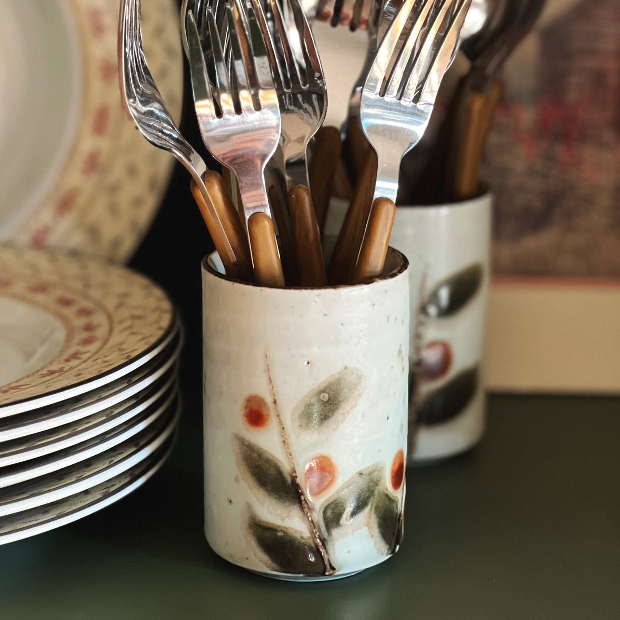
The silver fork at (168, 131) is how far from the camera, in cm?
55.6 centimeters.

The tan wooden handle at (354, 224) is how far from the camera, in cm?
57.5 centimeters.

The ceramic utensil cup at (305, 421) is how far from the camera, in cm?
54.5 centimeters.

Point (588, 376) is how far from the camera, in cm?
72.7 centimeters.

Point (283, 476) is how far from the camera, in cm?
54.8 centimeters.

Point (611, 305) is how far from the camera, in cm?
72.4 centimeters.

